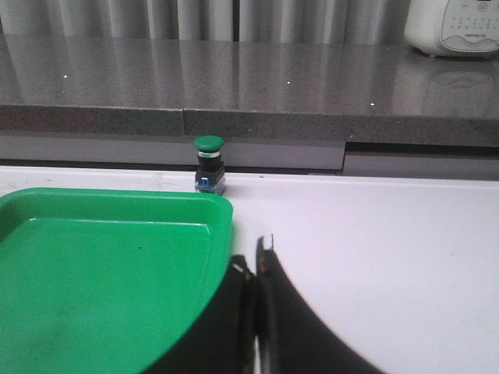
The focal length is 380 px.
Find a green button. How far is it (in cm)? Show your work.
Position in the image: (209, 164)
Edges: (198, 165), (223, 164)
Apparent size = √((223 − 198)² + (165 − 164)²) = 25 px
Physical size ≈ 3.2 cm
Distance = focal length × physical size / apparent size = 380 × 3.2 / 25 = 48.6 cm
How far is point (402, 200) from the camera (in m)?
0.50
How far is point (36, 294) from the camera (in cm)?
34.0
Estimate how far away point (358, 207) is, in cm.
48.0
